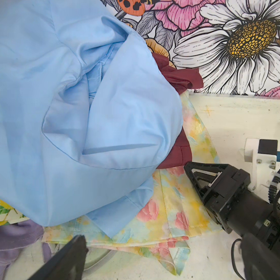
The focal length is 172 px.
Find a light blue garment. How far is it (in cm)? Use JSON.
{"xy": [52, 111], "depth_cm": 18.2}
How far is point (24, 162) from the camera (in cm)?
20.0
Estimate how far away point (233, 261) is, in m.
0.265
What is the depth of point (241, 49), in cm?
40.4
